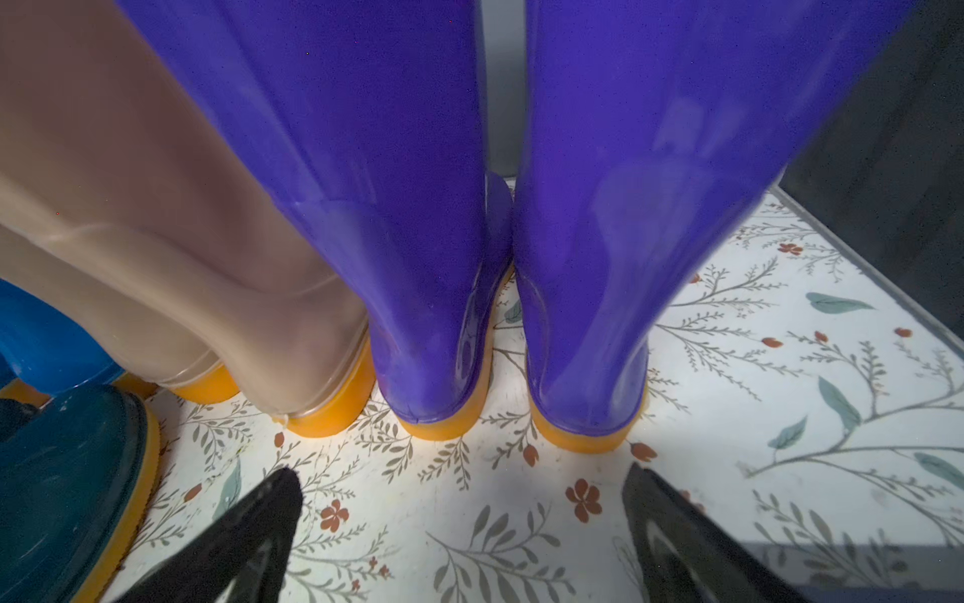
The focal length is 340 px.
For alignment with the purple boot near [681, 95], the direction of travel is right.
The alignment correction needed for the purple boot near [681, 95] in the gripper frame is 3.8 cm to the right and 9.1 cm up.
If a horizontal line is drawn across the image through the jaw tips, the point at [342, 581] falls below it.
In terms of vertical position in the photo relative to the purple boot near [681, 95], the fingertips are further down.
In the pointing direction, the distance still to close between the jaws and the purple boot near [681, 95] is 0.8 cm.
